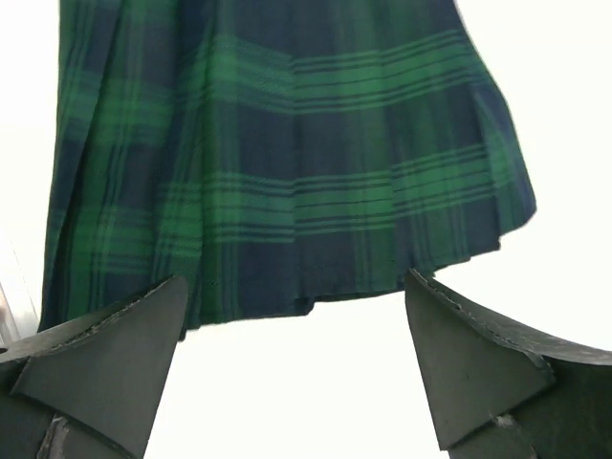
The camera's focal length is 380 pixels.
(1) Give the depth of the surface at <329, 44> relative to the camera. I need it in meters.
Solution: Depth: 0.263 meters.
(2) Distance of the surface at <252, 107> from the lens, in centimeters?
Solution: 23.6 centimeters or so.
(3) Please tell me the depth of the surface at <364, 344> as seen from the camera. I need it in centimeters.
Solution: 32.5 centimeters from the camera.
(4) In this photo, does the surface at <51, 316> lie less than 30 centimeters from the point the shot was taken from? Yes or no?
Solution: yes
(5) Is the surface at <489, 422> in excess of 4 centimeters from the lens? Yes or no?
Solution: yes
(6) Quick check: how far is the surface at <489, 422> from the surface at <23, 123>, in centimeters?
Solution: About 27.7 centimeters apart.
